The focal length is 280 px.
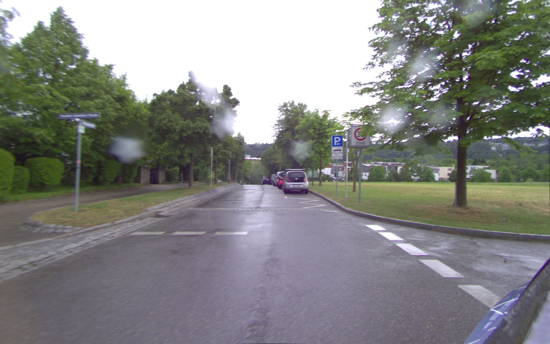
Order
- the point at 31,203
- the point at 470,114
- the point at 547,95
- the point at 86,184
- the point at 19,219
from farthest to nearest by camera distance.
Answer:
the point at 86,184 > the point at 31,203 > the point at 470,114 > the point at 19,219 > the point at 547,95

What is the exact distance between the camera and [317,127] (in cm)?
2694

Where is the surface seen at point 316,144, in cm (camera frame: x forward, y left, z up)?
(2514, -395, 202)

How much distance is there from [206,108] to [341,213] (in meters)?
9.58

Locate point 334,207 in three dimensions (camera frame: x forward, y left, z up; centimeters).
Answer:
(1114, -247, -145)

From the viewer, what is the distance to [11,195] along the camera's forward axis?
11.8 m

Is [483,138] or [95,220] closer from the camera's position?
[95,220]

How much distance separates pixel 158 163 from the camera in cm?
2891

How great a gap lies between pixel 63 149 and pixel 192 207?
9607mm

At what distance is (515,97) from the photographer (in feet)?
26.2

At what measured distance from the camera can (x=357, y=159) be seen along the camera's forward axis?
58.9 ft

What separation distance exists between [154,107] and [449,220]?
15348 millimetres

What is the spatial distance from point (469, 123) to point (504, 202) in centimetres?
360

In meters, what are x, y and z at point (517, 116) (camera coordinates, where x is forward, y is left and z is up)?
(6.74, -5.84, 1.19)

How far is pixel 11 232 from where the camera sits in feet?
21.1

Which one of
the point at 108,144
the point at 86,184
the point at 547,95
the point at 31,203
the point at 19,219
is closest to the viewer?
the point at 547,95

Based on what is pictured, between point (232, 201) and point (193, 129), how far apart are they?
4345 mm

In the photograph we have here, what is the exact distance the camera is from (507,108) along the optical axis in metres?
7.05

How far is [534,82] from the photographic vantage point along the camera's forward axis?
8023 mm

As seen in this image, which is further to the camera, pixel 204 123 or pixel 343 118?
pixel 343 118

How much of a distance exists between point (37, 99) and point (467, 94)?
1579cm

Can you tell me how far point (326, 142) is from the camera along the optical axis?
25.0m

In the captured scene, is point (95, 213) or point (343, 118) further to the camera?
point (343, 118)
